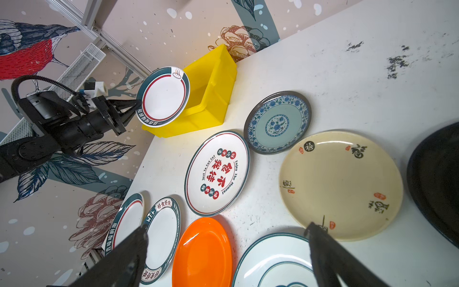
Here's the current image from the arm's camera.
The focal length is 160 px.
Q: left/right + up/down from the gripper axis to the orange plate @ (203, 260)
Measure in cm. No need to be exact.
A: The in-plane displacement from the gripper axis to the orange plate @ (203, 260) amounts to 5 cm left and 25 cm down.
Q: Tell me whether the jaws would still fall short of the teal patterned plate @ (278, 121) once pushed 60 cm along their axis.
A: No.
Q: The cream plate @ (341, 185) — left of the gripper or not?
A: No.
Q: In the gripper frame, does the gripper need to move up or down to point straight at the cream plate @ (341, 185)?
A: To aim directly at the cream plate @ (341, 185), the end effector must shift, in its own frame, down.
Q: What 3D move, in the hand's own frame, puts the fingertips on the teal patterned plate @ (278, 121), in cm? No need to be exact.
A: The gripper should go 11 cm right, 4 cm down and 28 cm forward.
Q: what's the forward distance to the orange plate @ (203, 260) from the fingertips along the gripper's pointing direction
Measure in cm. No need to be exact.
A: Approx. 12 cm.
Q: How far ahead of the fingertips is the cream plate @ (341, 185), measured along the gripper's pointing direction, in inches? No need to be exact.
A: About 5 in along the axis.
